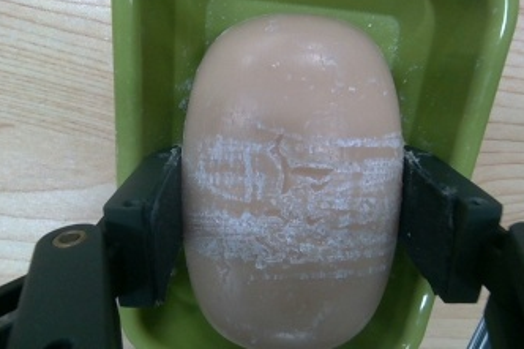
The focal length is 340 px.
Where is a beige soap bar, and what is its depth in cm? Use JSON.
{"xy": [292, 146], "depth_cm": 7.1}
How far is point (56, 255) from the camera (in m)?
0.059
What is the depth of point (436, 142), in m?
0.089
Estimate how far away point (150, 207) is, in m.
0.067
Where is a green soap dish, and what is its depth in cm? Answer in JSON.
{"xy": [436, 16], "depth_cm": 10.2}
